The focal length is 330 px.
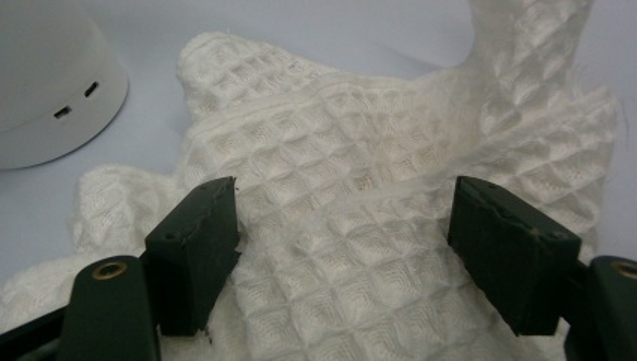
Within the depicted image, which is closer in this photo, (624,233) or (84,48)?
(624,233)

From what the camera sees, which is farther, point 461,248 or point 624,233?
point 624,233

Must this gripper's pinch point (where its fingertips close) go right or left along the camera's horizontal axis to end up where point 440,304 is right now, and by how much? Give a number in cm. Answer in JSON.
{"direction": "right", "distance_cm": 2.4}

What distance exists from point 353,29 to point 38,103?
17.1 centimetres

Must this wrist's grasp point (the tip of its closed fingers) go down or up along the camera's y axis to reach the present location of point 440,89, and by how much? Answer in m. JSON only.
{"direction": "up", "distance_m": 0.047}

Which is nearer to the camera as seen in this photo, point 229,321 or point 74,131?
point 229,321

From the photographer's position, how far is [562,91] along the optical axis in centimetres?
12.2

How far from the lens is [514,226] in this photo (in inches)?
2.81

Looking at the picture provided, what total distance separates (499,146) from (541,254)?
0.060 metres

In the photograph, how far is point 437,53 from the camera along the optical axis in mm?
183

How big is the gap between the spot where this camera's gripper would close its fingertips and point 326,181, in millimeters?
9

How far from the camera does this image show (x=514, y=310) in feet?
0.237

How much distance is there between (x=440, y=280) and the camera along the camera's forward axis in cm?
8.9

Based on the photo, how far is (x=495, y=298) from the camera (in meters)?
0.078

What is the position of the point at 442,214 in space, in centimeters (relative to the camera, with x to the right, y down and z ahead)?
(3.9, 1.1, 10.3)

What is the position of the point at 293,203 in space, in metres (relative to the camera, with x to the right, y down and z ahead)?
(-0.008, 0.008, 0.108)

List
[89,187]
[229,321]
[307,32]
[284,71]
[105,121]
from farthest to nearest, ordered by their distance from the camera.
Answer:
[307,32], [105,121], [284,71], [89,187], [229,321]

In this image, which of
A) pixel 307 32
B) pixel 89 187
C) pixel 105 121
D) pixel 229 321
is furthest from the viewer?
pixel 307 32

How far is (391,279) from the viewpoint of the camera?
0.087 m

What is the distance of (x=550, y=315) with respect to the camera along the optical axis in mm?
69

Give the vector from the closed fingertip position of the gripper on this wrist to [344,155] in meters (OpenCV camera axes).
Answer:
(0.001, -0.016, 0.008)

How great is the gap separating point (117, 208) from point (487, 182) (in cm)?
11.1

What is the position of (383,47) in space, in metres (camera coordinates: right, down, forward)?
(0.038, -0.077, 0.188)

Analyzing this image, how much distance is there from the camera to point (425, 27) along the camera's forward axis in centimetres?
19.6

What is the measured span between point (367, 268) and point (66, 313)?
65 millimetres

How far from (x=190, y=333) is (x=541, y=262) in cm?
7.6

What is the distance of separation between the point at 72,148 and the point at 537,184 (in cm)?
21.2
